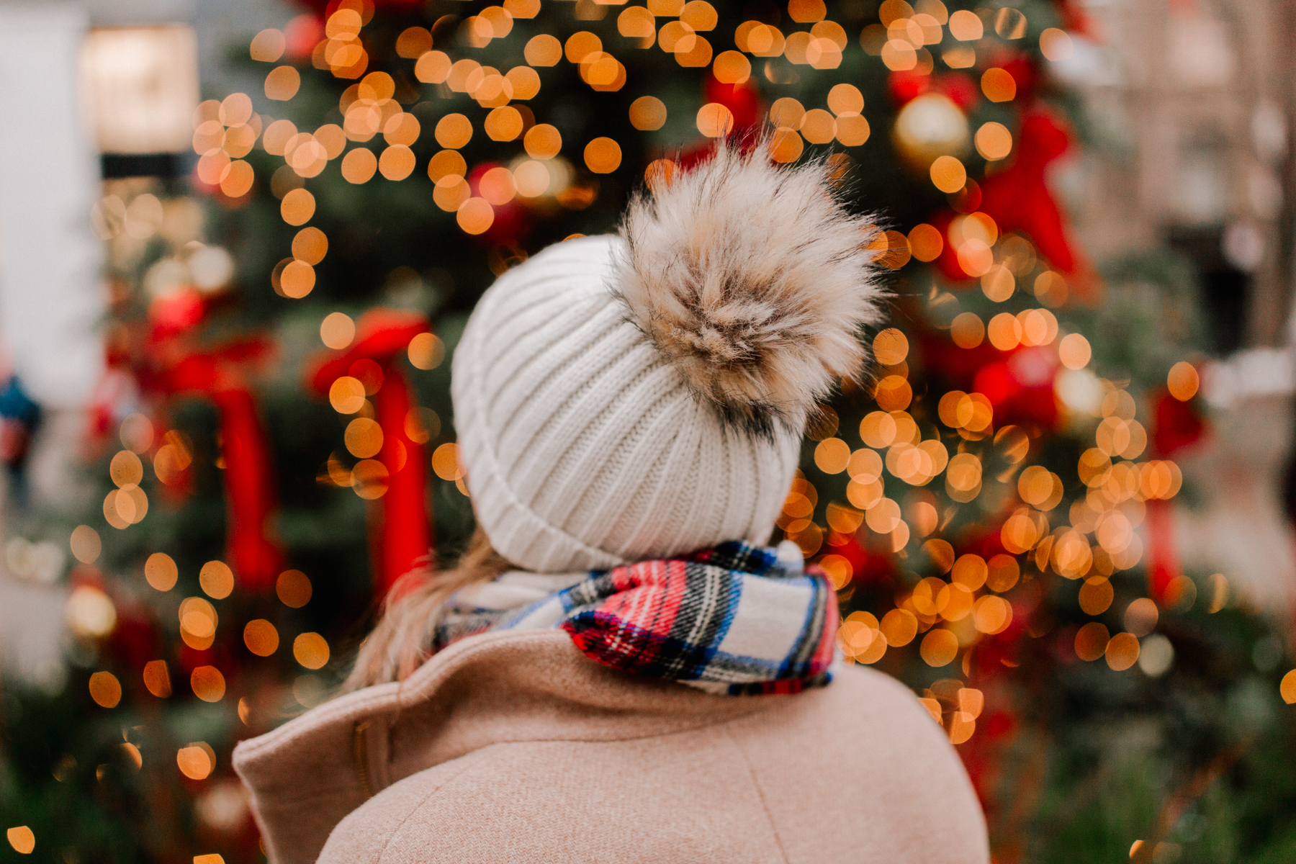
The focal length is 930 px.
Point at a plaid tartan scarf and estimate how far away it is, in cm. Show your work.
Pixel: (675, 617)
Endpoints: (450, 605), (835, 628)
Span in pixels = √((835 − 450)² + (628 − 605)²) = 386 px
Actual span ≈ 21.7 cm
Depth = focal length × actual span / span in pixels = 930 × 21.7 / 386 = 52.3 cm
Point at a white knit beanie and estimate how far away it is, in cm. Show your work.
Pixel: (662, 367)
Endpoints: (487, 534), (837, 204)
Span in pixels = √((837 − 487)² + (534 − 204)²) = 481 px
Actual span ≈ 27.4 cm
Depth = focal length × actual span / span in pixels = 930 × 27.4 / 481 = 53.0 cm
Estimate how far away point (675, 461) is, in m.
0.53
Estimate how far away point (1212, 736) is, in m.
1.54
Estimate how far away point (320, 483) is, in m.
1.56
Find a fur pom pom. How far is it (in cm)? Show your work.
Pixel: (752, 284)
Endpoints: (690, 173), (816, 400)
Span in pixels = √((816 − 690)² + (400 − 173)²) = 260 px
Actual span ≈ 14.4 cm
Depth = focal length × actual span / span in pixels = 930 × 14.4 / 260 = 51.5 cm
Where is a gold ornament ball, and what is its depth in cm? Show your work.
Pixel: (931, 131)
Endpoints: (896, 147), (965, 116)
Span in pixels = √((965 − 896)² + (147 − 116)²) = 76 px
Actual span ≈ 9.4 cm
Depth = focal length × actual span / span in pixels = 930 × 9.4 / 76 = 115.0 cm
